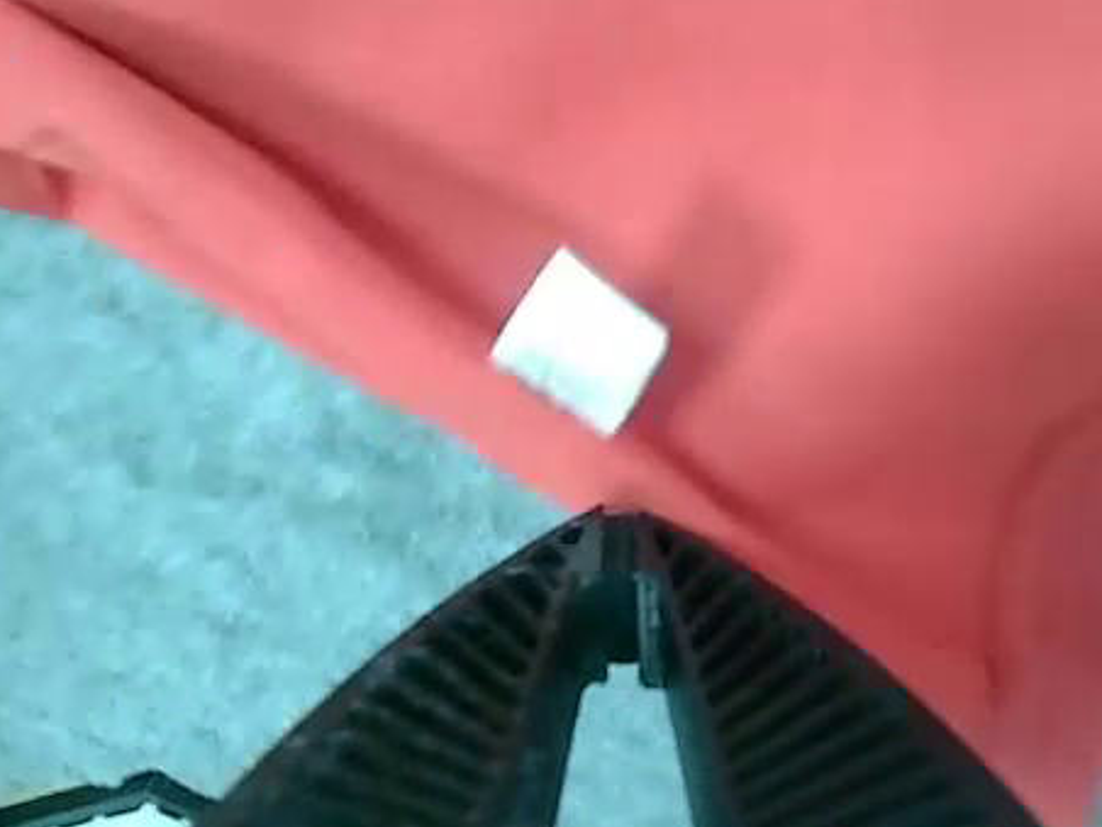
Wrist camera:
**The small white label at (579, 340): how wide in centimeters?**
2 cm

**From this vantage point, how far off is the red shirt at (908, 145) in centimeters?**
12 cm

